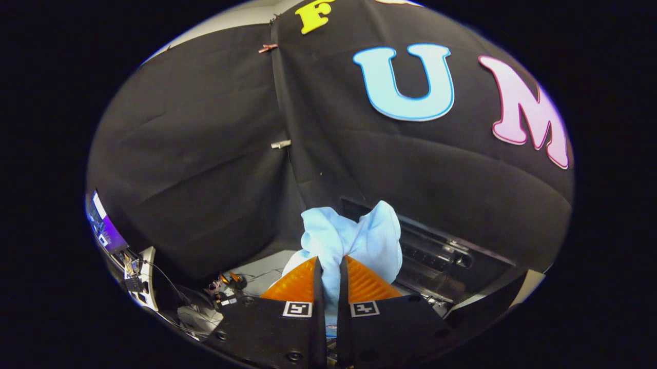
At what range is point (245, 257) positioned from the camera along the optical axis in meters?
1.266

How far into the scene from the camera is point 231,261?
45.17 inches

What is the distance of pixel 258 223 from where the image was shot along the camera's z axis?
1.094 m

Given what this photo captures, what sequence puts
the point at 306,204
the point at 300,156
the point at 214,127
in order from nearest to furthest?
the point at 214,127
the point at 300,156
the point at 306,204

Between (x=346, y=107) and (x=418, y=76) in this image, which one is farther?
(x=346, y=107)

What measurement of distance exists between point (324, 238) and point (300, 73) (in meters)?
0.904

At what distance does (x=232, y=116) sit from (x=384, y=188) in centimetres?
83.8

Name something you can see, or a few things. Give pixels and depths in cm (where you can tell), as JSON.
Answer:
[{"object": "light blue cloth", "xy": [354, 241], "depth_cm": 15.1}, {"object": "washing machine", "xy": [441, 253]}, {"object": "lit screen", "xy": [105, 225]}]

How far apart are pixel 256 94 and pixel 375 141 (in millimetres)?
670

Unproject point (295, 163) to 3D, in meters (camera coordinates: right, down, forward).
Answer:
(-0.225, -0.196, 0.991)

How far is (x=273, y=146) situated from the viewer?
87.2cm

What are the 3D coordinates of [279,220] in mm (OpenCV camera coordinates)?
(-393, 246, 1191)

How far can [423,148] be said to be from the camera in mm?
486

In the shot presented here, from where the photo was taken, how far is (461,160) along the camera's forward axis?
401 millimetres

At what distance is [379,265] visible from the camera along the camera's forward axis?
13.5cm

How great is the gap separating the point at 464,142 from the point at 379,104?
32.7 cm

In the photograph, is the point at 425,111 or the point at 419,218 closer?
the point at 425,111

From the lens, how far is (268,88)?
2.283 ft
